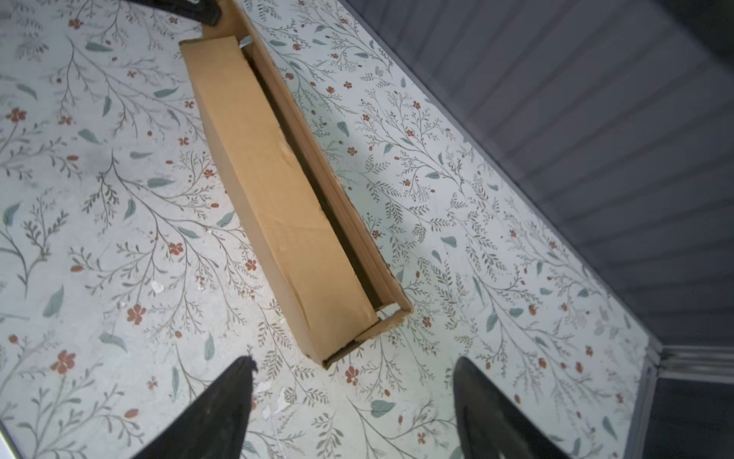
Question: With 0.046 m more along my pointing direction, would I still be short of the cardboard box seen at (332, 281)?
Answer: yes

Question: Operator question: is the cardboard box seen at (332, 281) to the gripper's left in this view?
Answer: yes

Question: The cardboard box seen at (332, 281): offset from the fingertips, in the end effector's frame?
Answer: left: 0.013 m, down: 0.031 m and forward: 0.087 m

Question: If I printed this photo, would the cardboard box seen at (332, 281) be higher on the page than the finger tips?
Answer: yes

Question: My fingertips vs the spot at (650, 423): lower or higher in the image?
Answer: higher

